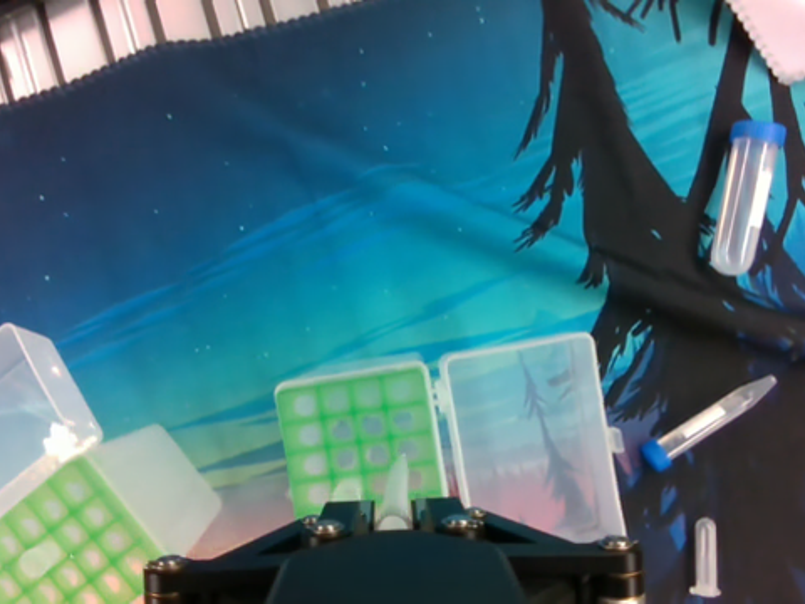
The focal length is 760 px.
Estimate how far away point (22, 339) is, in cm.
46.7
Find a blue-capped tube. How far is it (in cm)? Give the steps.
Location: (742, 195)
Endpoints: (730, 276), (761, 121)
Apparent size = sqrt((761 - 730)^2 + (276 - 121)^2) = 158 px
Real size ≈ 10.6 cm
Depth = focal length * real size / apparent size = 760 * 10.6 / 158 = 51.0 cm
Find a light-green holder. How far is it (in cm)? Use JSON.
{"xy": [34, 539], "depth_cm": 42.7}
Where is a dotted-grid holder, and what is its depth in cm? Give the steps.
Location: (354, 440)
Endpoints: (283, 447), (434, 424)
Apparent size = sqrt((434 - 283)^2 + (447 - 424)^2) = 153 px
Real size ≈ 8.6 cm
Depth = focal length * real size / apparent size = 760 * 8.6 / 153 = 42.7 cm
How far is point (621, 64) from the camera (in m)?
0.540
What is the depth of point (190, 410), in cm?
55.9
